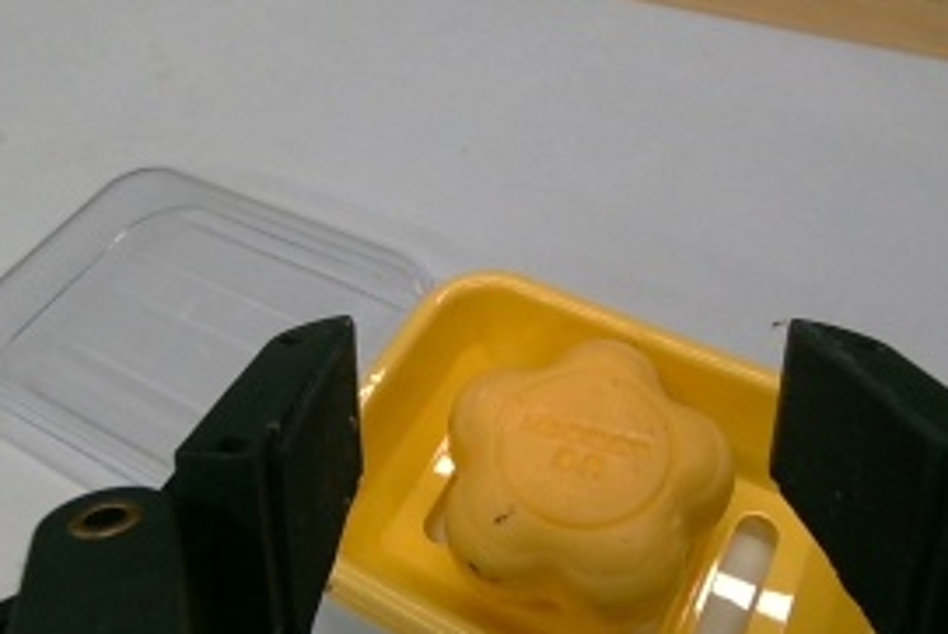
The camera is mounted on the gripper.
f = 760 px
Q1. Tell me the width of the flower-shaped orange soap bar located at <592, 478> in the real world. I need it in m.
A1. roughly 0.060 m

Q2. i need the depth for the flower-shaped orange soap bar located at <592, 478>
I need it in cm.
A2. roughly 15.6 cm

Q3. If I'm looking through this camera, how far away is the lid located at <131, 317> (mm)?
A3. roughly 250 mm

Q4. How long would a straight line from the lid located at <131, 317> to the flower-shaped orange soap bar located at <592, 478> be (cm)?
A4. roughly 17.3 cm

